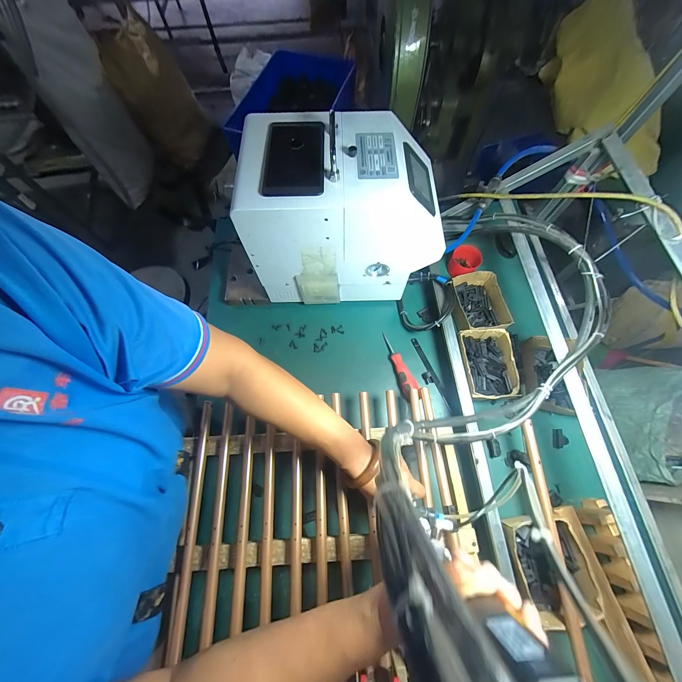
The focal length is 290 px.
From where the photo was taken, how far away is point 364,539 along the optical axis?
458mm

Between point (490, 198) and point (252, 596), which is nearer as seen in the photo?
point (252, 596)

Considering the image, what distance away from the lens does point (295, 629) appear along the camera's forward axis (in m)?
0.264

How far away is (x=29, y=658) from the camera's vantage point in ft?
0.572

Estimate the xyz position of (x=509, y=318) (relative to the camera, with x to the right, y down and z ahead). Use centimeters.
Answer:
(34.8, -4.6, 59.3)

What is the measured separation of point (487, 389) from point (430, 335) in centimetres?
15.6

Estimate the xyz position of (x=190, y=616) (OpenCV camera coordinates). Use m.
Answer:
(-0.219, 0.400, 0.417)

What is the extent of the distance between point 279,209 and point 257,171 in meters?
0.074

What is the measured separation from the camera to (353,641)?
0.799ft

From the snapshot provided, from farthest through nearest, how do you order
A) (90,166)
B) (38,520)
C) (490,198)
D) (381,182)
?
(90,166)
(490,198)
(381,182)
(38,520)

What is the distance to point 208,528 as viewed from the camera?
18.86 inches

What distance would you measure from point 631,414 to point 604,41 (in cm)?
97.2

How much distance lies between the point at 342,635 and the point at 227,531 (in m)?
0.296

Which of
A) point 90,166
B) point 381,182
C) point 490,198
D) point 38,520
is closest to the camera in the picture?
point 38,520

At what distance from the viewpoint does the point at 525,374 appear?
0.599 meters

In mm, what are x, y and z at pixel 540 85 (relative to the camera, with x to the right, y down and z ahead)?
(739, -946, 1064)

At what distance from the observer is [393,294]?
0.642m

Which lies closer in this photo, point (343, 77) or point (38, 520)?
point (38, 520)

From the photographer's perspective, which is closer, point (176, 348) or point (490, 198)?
point (176, 348)

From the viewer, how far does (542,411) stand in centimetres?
57.1

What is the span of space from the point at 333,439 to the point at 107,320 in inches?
11.69

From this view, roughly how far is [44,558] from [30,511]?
0.114 ft

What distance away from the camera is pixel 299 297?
0.652 m
